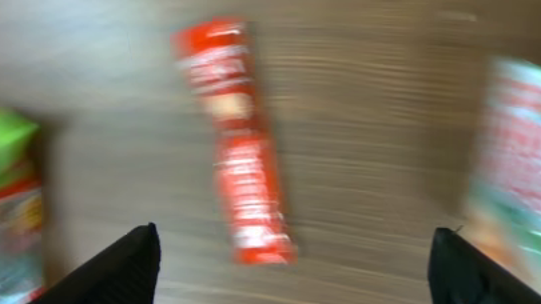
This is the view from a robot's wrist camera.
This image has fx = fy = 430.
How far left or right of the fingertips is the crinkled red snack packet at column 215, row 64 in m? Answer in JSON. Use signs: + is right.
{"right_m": -0.051}
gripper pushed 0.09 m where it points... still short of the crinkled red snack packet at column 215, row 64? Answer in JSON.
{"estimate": true}
